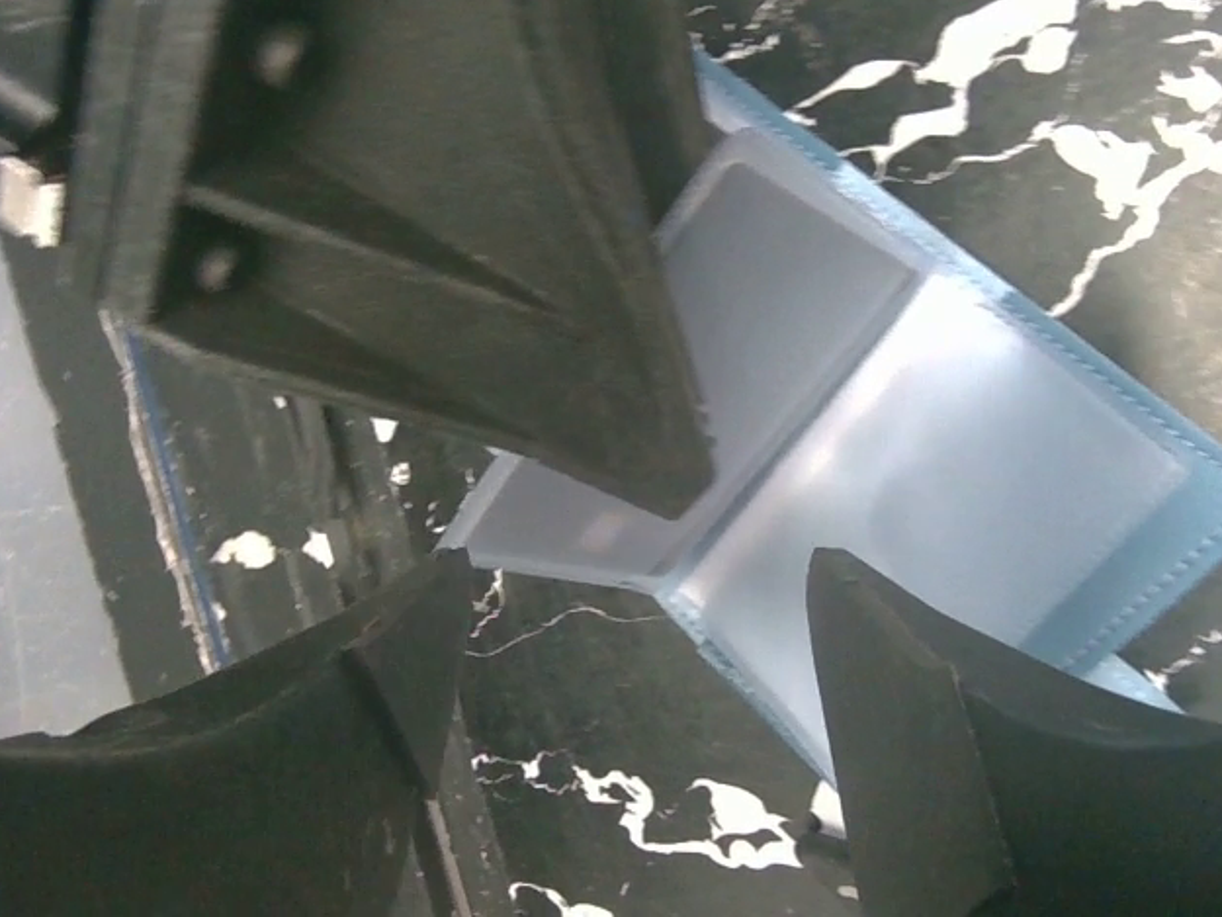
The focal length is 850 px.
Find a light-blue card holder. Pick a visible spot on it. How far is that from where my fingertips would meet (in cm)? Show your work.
Where the fingertips would meet: at (603, 557), depth ≈ 14.9 cm
Light-blue card holder: at (937, 442), depth ≈ 15.9 cm
Forward = object depth - fingertip depth = 15.9 - 14.9 = 1.0 cm
Right of the fingertips ≈ 6.2 cm
Down from the fingertips ≈ -2.0 cm
Straight-line distance = sqrt(forward^2 + right^2 + down^2) = sqrt(1.0^2 + 6.2^2 + (-2.0)^2) = 6.6 cm
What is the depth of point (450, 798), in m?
0.249
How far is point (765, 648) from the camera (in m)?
0.185
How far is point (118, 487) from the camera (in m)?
0.299
